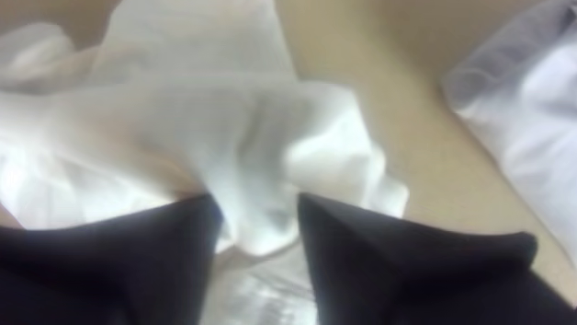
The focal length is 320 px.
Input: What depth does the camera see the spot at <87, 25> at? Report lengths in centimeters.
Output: Estimated at 21.2 cm.
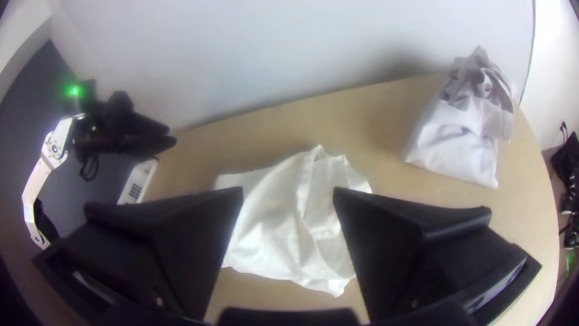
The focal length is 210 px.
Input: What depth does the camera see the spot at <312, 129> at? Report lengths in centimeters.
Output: Estimated at 47.0 cm.
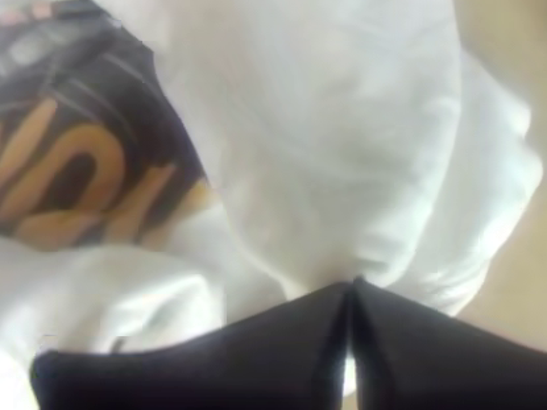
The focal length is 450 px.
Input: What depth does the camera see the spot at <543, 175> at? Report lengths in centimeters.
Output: Estimated at 17.9 cm.
